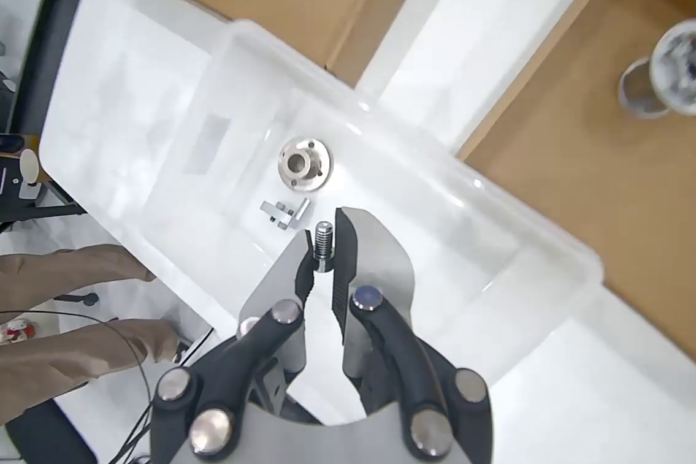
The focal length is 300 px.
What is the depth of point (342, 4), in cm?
27.6
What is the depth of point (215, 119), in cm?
24.8
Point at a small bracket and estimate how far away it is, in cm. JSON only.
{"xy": [284, 212], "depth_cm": 30.6}
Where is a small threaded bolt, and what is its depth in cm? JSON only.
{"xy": [323, 244], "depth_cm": 11.7}
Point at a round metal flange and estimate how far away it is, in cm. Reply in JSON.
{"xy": [306, 165], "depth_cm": 28.1}
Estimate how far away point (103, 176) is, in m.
0.389
